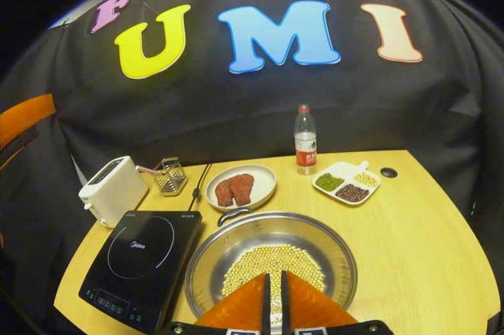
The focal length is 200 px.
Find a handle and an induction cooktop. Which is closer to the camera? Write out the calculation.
Handle: at (235, 212), depth ≈ 46.6 cm
Induction cooktop: at (131, 289), depth ≈ 26.9 cm
Depths: 26.9 < 46.6
Answer: induction cooktop
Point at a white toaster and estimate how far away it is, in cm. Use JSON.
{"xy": [111, 194], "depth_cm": 44.6}
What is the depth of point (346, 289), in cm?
25.6
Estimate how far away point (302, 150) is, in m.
0.548
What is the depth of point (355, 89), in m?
0.515
